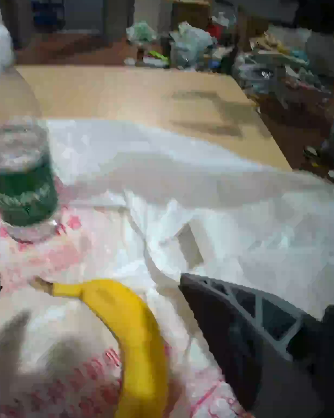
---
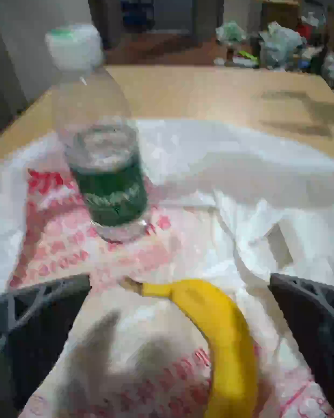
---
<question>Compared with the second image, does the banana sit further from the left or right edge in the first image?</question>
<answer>right</answer>
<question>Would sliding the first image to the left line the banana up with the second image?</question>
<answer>no</answer>
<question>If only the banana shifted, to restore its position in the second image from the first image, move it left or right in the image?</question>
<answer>right</answer>
